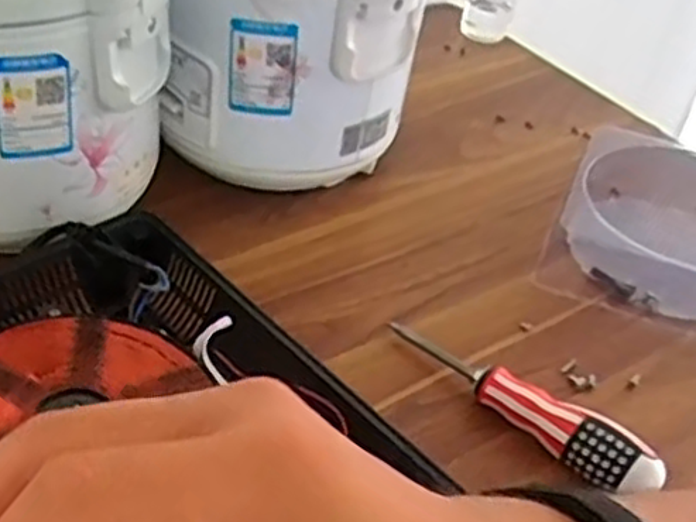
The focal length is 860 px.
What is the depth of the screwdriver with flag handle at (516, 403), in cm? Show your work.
Edges: (389, 323), (663, 488)
Real size ~ 19.6 cm
Apparent size = sqrt((663 - 389)**2 + (488 - 323)**2) = 320 px
Distance = focal length * real size / apparent size = 860 * 19.6 / 320 = 52.7 cm
